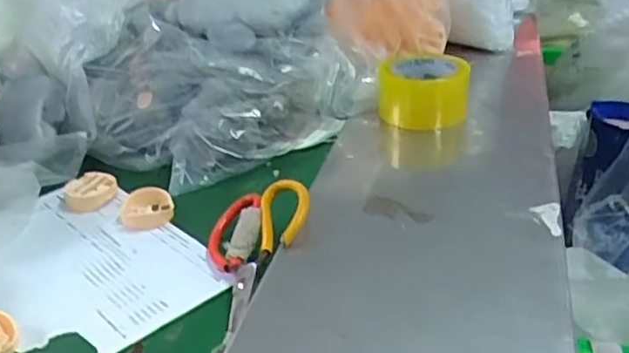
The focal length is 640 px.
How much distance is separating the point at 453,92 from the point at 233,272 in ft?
1.25

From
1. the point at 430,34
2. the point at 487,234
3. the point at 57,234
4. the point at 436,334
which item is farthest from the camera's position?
the point at 430,34

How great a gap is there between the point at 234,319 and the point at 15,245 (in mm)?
261

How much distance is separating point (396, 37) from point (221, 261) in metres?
0.43

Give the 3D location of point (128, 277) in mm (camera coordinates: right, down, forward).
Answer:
(-171, 93, 580)

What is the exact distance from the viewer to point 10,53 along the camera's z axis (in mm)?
806

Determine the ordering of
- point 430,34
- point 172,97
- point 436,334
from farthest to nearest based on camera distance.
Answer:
point 430,34 > point 172,97 > point 436,334

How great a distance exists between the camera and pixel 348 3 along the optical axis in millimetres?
795

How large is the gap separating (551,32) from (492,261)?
189.8cm

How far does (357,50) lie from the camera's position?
82.2 centimetres

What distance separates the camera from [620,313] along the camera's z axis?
0.65 metres

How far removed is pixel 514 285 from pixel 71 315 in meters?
0.37

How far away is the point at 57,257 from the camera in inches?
23.85

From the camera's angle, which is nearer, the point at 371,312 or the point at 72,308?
the point at 371,312

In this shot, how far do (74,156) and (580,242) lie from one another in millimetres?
721

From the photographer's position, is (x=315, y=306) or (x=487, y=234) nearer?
(x=315, y=306)

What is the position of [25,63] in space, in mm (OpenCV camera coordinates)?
(-360, -141, 783)

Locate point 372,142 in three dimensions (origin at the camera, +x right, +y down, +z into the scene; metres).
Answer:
(0.073, -0.043, 0.808)

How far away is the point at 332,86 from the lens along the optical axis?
0.79 meters

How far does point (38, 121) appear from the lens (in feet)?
2.41

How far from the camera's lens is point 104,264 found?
0.60 meters

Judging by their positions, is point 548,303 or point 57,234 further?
point 57,234

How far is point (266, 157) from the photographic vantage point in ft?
2.48
